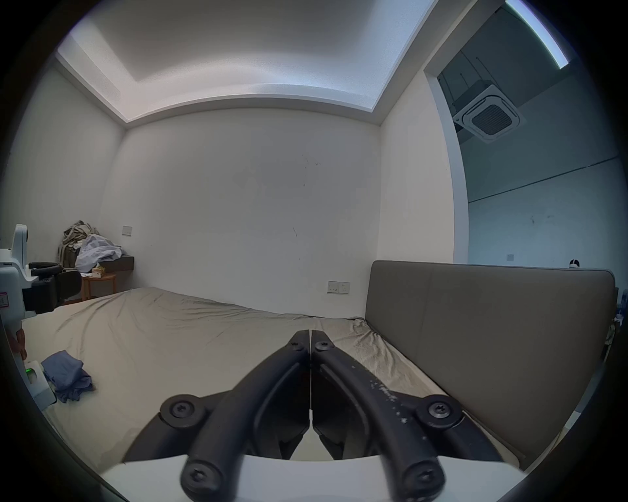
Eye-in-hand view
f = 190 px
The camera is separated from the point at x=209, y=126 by 4.6 feet.
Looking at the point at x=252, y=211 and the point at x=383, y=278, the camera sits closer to the point at x=383, y=278.
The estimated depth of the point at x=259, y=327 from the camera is 3.5 feet.
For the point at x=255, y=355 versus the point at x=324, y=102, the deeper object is the point at x=324, y=102.
